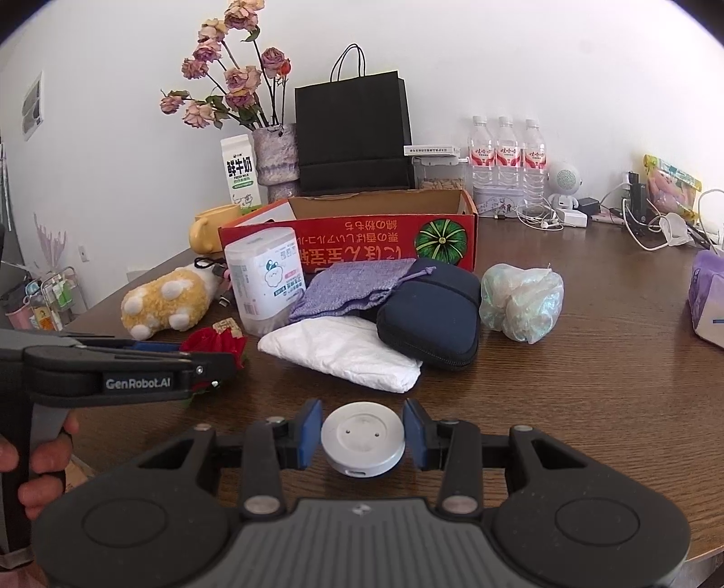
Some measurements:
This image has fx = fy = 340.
hey which is further back, point (177, 127) or point (318, 157)
=> Point (177, 127), by depth.
distance from point (318, 157) to point (354, 347)? No need to be exact.
=> Just about 62 cm.
What's the depth to point (154, 82)? No need to be exact.
=> 76 cm, roughly.
What's the z-distance of point (562, 496) from the camera? No need to be exact.
=> Maybe 5 cm.
